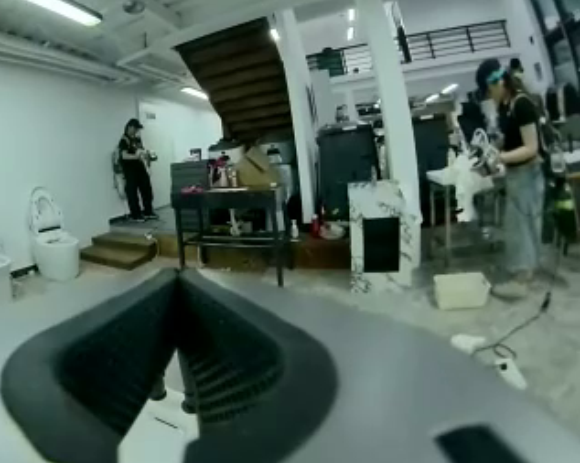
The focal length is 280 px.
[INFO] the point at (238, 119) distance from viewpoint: 164.9 in
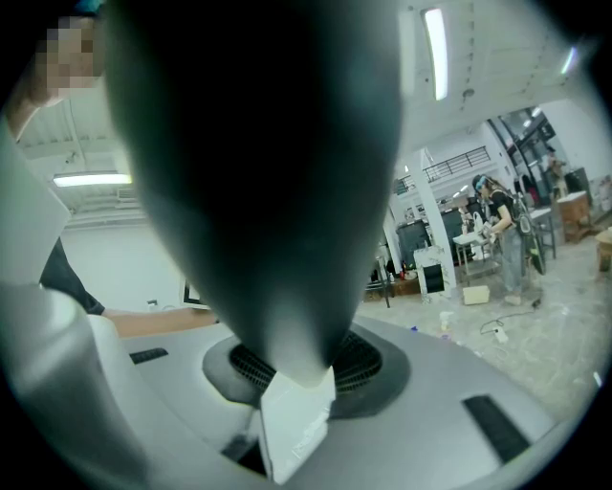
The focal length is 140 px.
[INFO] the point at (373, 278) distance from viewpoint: 113.7 in
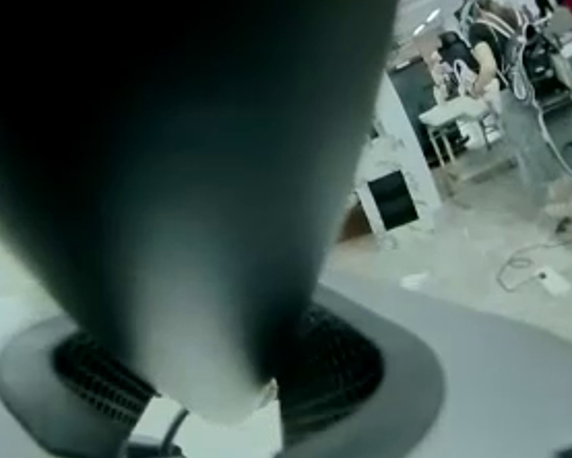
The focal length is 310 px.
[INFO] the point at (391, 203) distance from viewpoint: 93.0 in
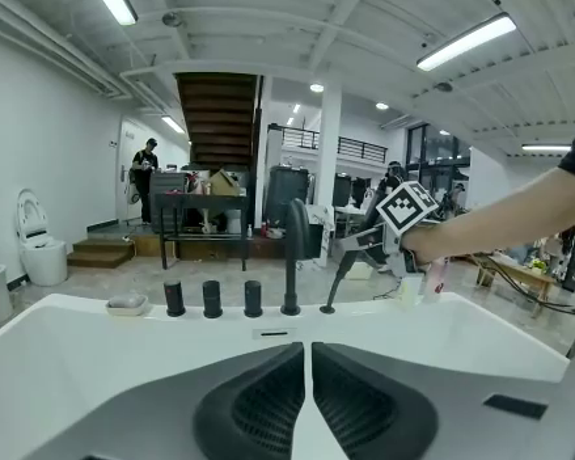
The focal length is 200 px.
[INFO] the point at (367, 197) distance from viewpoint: 114.2 in
